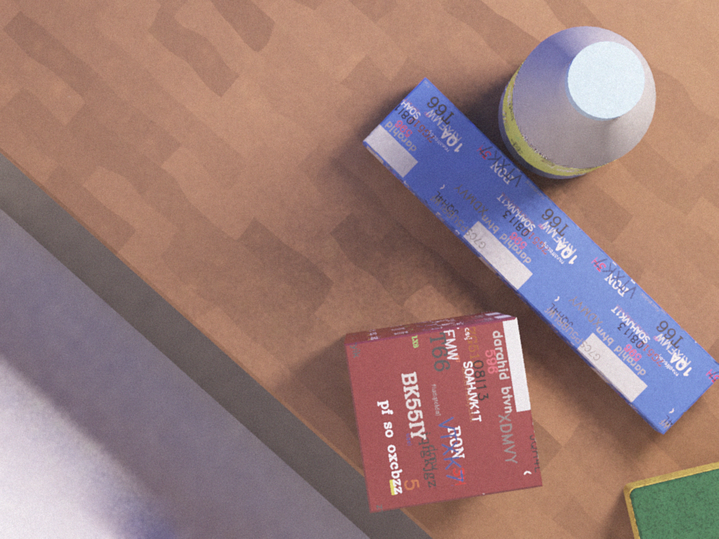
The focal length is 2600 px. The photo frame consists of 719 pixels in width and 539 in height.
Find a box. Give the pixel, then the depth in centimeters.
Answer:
[543,256], 121.1 centimeters

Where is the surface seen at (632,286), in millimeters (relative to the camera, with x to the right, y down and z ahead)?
(127, 8, 1211)

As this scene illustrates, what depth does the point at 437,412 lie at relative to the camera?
1048 mm

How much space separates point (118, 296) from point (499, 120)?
0.976 m

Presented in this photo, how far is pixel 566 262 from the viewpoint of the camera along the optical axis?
1.211m

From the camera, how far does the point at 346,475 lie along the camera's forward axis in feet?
7.131

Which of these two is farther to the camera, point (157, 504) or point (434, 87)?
point (157, 504)

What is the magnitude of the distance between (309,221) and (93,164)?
107 millimetres

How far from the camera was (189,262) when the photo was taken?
4.089 ft

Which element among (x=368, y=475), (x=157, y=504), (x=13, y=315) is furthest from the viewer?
(x=13, y=315)

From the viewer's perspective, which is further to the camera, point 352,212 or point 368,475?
point 352,212

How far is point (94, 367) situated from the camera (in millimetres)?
1672

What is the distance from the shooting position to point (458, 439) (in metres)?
1.048

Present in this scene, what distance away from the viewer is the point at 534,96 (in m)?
1.090

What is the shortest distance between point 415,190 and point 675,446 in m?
0.178

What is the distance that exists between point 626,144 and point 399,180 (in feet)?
0.557

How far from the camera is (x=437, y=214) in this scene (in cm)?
122.1

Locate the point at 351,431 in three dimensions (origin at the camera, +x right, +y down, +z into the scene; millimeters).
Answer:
(-4, 78, 1246)
